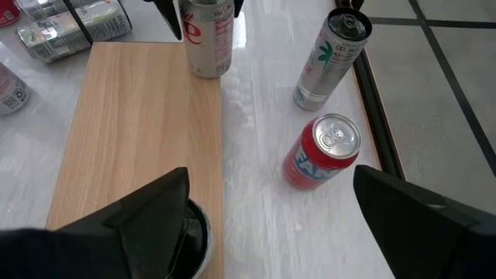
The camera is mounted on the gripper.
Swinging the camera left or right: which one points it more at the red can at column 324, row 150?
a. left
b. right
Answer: b
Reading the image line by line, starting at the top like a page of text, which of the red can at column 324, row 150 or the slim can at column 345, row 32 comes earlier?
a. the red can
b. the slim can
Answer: b
